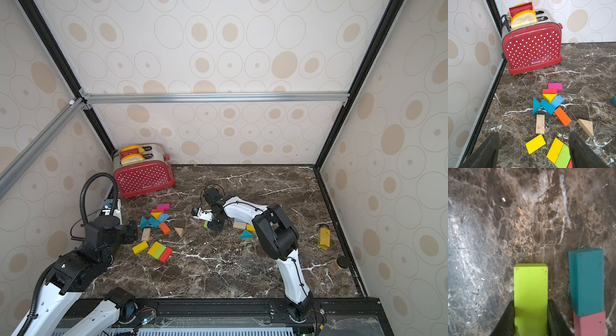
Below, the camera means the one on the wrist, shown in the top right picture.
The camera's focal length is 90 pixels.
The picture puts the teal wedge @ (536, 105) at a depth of 35 centimetres.
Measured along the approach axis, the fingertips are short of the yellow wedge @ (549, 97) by 24 centimetres.
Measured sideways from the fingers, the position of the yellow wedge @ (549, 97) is 6 centimetres right.
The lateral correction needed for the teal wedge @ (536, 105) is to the right.
